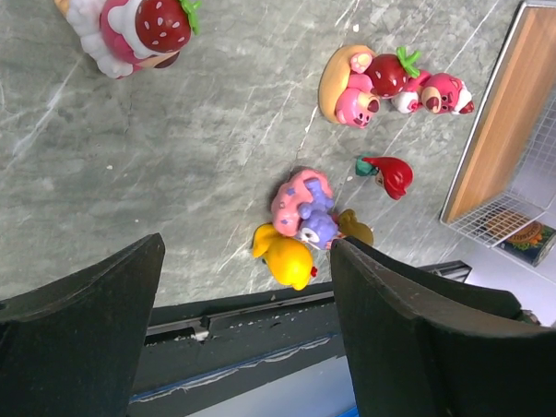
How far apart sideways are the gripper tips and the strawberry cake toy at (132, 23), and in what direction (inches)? left 1.7
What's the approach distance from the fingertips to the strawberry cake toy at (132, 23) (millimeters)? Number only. 55
